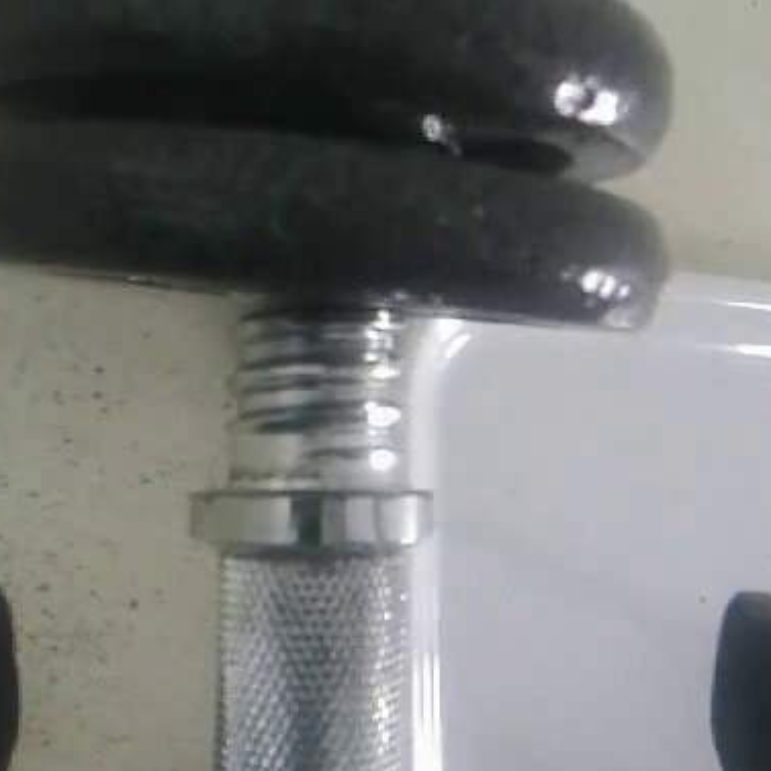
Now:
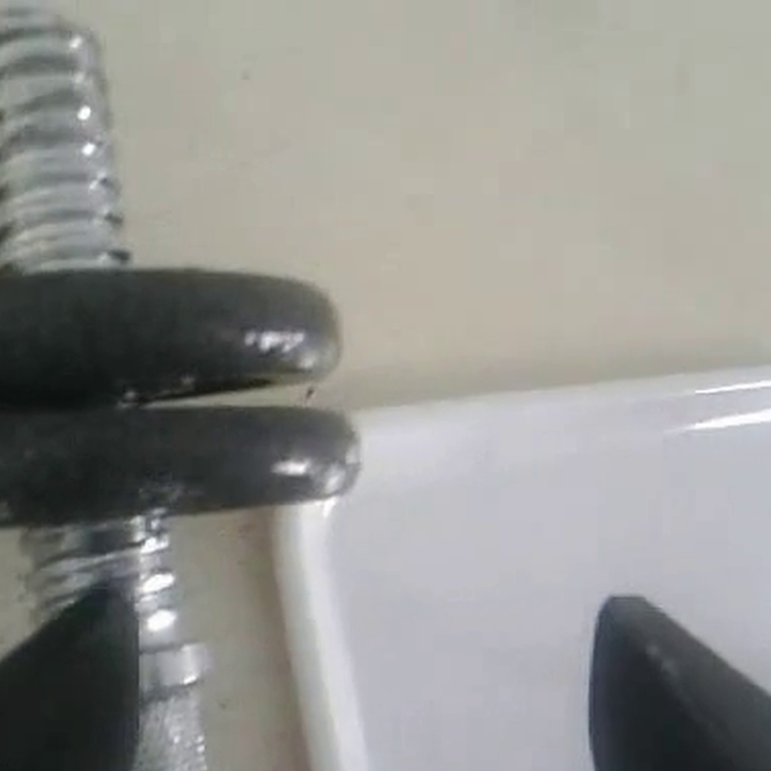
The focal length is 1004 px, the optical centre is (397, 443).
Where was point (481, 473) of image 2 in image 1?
[617, 359]
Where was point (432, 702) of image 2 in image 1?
[515, 608]
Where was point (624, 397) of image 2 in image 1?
out of view
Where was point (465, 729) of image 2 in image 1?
[544, 645]
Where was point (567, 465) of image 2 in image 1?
[710, 371]
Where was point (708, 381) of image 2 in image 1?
out of view
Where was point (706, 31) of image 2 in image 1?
out of view
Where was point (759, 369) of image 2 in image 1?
out of view
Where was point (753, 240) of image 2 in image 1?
out of view
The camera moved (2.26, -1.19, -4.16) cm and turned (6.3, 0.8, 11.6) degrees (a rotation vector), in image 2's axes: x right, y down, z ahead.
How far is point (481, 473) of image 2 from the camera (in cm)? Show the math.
Same point in image 1: (617, 359)
Lens distortion: small
Corrected for the turn = (617, 359) rotated by (-6.3, -0.8, -11.6) degrees = (591, 428)
Disparity in x = 591 − 481 = 110 px
Pixels from centre = 591 − 397 = 194 px
Depth = (focal length × move right − pixels from centre × move ahead) / disparity = (1004 × 2.26 − 194 × (-4.16)) / 110 = (2269.04 − (-807.04)) / 110 = 3076.08 / 110 = 28.0 cm
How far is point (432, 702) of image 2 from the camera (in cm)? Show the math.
Same point in image 1: (515, 608)
Lens distortion: small
Corrected for the turn = (515, 608) rotated by (-6.3, -0.8, -11.6) degrees = (546, 696)
Disparity in x = 546 − 432 = 114 px
Pixels from centre = 546 − 397 = 149 px
Depth = (focal length × move right − pixels from centre × move ahead) / disparity = (1004 × 2.26 − 149 × (-4.16)) / 114 = (2269.04 − (-619.84)) / 114 = 2888.88 / 114 = 25.3 cm
